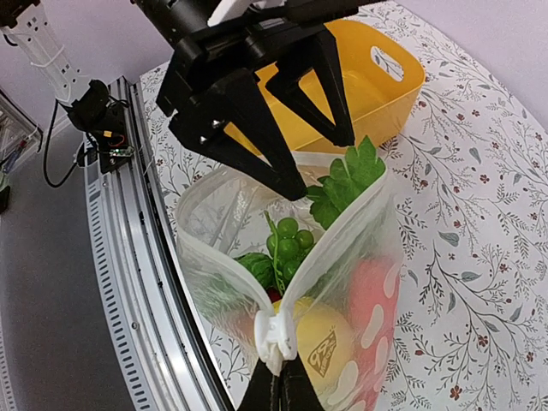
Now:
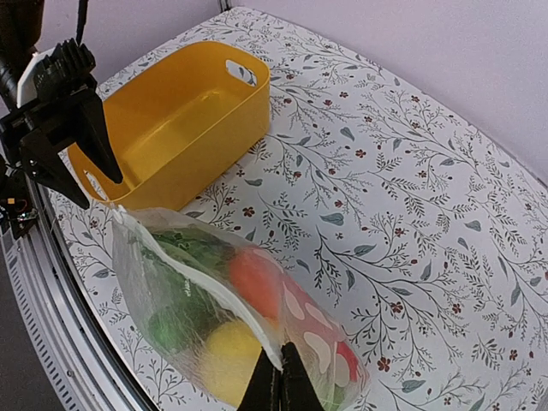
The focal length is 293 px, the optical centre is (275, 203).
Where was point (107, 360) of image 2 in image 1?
[181, 323]
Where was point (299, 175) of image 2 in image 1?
[426, 184]
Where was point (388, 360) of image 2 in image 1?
[460, 390]
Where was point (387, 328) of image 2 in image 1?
[469, 358]
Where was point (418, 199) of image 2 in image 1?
[525, 240]
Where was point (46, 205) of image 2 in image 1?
[143, 145]
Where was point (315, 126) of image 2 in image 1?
[446, 138]
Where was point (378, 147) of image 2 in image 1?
[501, 177]
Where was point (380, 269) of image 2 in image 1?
[479, 299]
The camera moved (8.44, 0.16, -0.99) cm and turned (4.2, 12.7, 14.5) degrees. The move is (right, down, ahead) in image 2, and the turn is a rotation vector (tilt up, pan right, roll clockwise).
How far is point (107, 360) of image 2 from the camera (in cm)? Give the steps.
Same point in image 1: (181, 323)
Lens distortion: too large to triangulate
Depth by eye ≈ 32.6 cm
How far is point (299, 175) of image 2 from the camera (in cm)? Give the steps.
Same point in image 1: (426, 184)
Lens distortion: too large to triangulate
Depth by eye ≈ 44.2 cm
